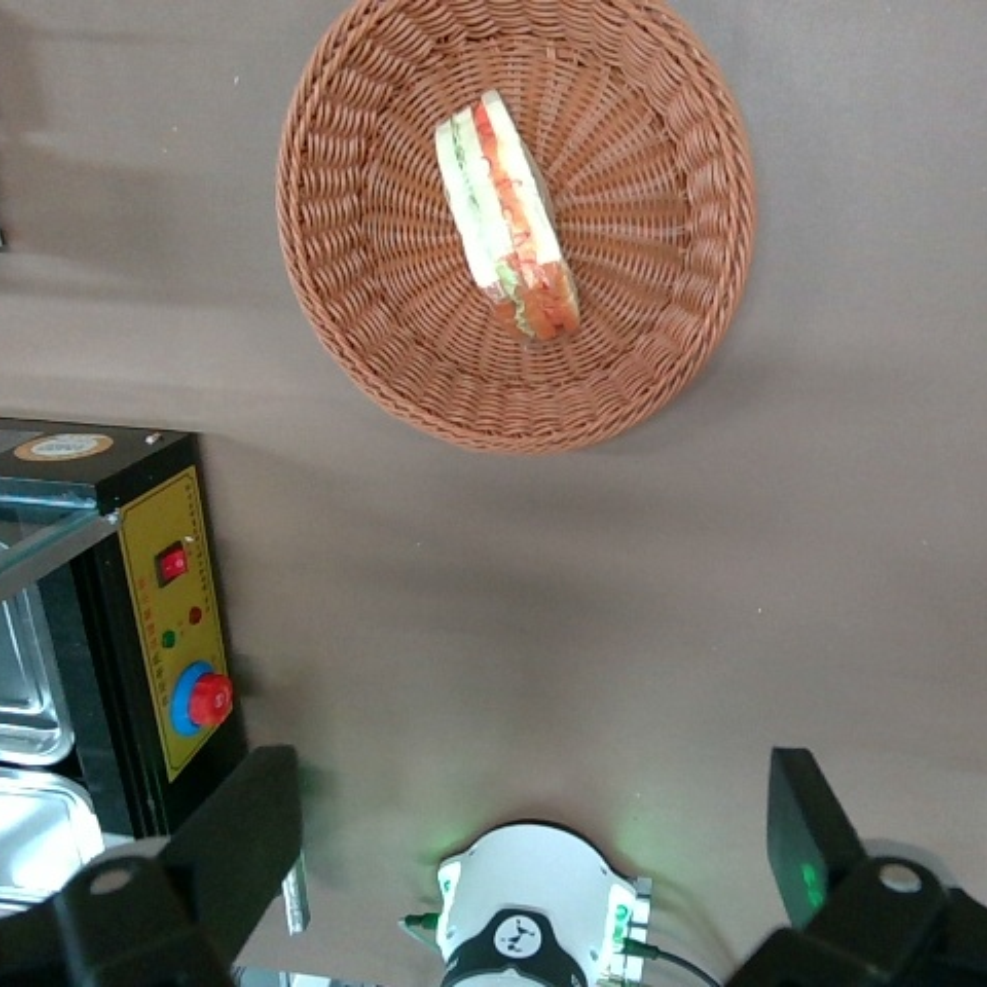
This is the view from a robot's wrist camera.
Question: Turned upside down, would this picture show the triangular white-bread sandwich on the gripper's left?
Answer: No.

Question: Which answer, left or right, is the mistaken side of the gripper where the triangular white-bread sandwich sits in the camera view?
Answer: Right.

